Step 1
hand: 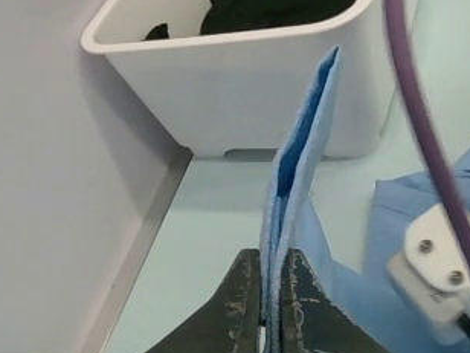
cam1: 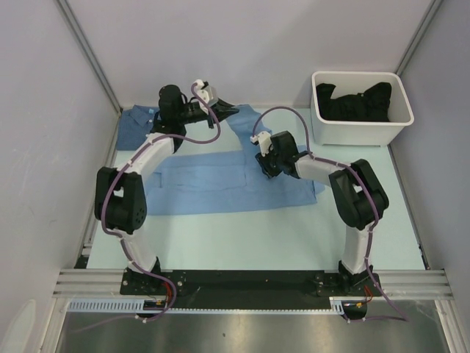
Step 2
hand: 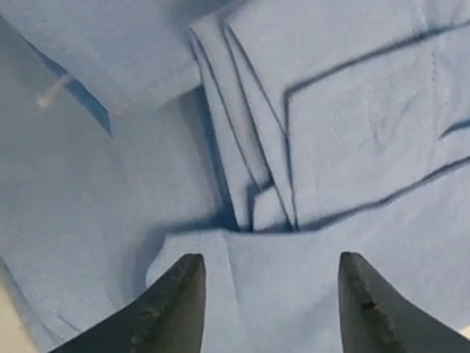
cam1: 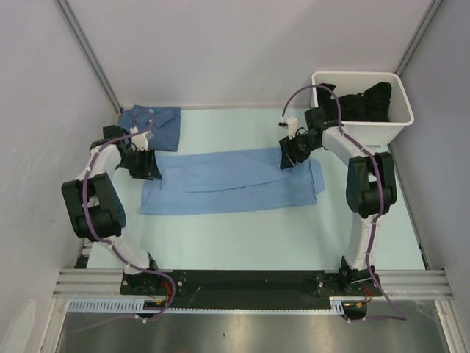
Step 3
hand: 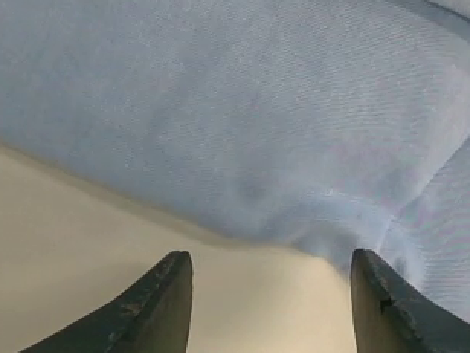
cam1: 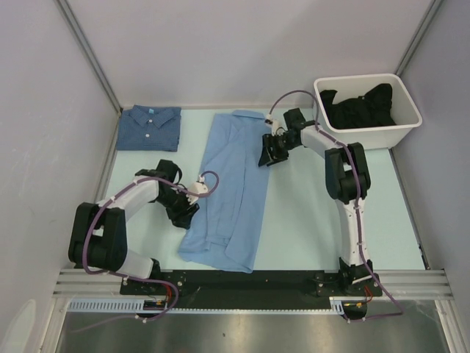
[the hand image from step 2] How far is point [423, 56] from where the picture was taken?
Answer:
It's 0.205 m away.
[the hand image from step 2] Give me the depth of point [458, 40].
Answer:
Depth: 0.208 m.
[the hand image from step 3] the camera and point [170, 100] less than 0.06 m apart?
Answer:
nope
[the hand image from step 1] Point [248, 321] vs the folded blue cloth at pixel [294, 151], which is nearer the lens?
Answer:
Point [248, 321] is the nearer one.
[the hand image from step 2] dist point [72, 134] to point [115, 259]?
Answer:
I'd say 0.045 m.
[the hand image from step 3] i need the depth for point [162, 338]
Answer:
Looks like 0.111 m.
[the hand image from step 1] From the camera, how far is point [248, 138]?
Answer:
0.586 m, roughly.
